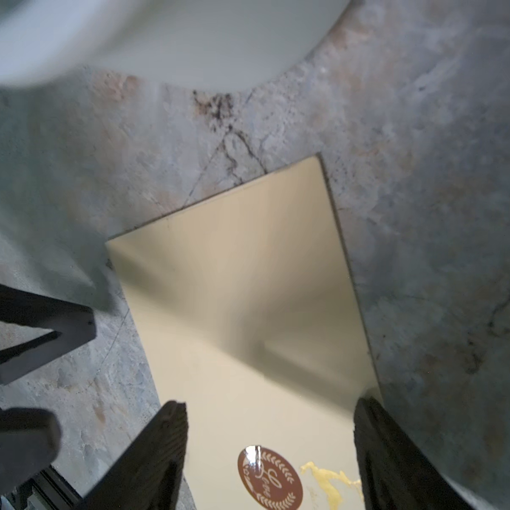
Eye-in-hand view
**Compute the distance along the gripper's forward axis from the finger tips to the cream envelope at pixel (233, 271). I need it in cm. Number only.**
2.8

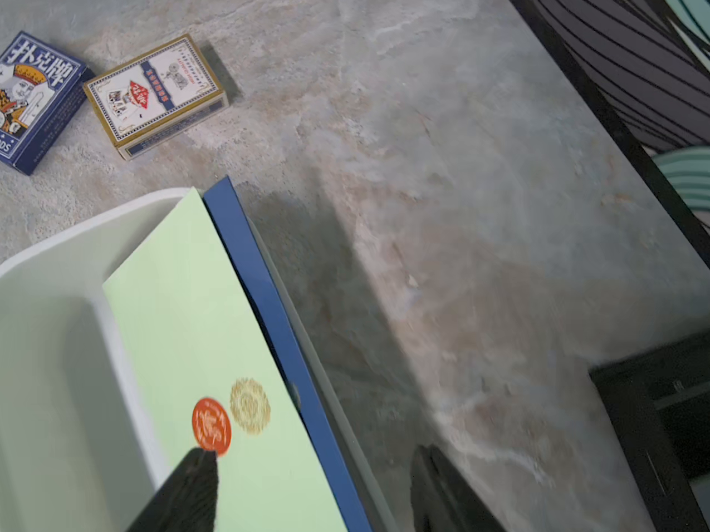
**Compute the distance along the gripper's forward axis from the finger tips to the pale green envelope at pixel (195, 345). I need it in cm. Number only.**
9.2

